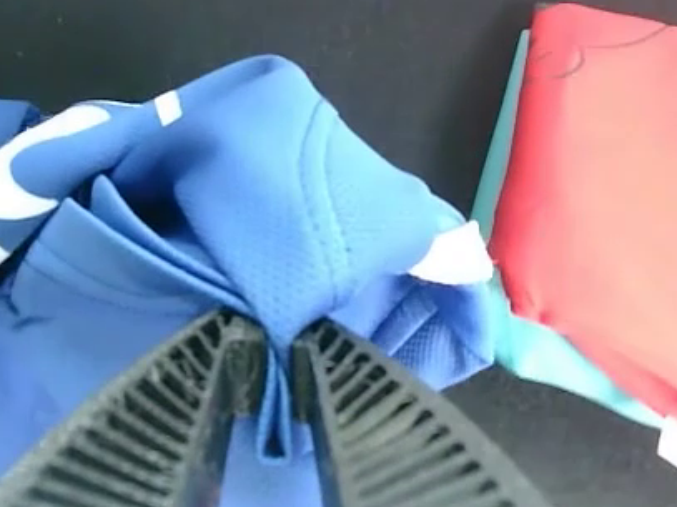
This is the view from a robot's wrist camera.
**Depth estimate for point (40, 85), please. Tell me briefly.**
29.2 cm, roughly.

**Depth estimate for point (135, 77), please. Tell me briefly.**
29.9 cm, roughly.

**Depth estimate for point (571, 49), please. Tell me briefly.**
28.8 cm, roughly.

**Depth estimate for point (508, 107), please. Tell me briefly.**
31.5 cm, roughly.

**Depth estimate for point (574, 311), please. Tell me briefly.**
25.8 cm, roughly.

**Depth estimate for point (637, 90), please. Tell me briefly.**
28.2 cm, roughly.

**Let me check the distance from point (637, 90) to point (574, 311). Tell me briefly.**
8.8 cm

